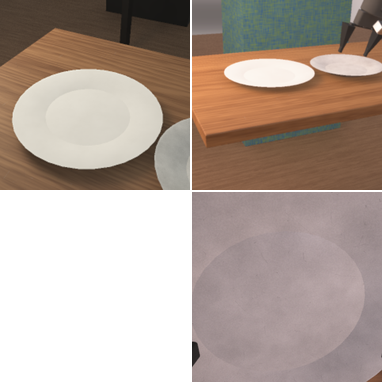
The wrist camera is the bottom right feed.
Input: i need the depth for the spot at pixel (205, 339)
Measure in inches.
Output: 7 inches
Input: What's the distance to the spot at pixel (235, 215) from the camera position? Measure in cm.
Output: 13 centimetres
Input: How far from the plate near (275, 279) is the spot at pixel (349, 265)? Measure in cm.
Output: 5 centimetres
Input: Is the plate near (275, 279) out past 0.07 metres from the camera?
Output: yes
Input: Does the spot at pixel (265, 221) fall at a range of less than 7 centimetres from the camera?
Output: no
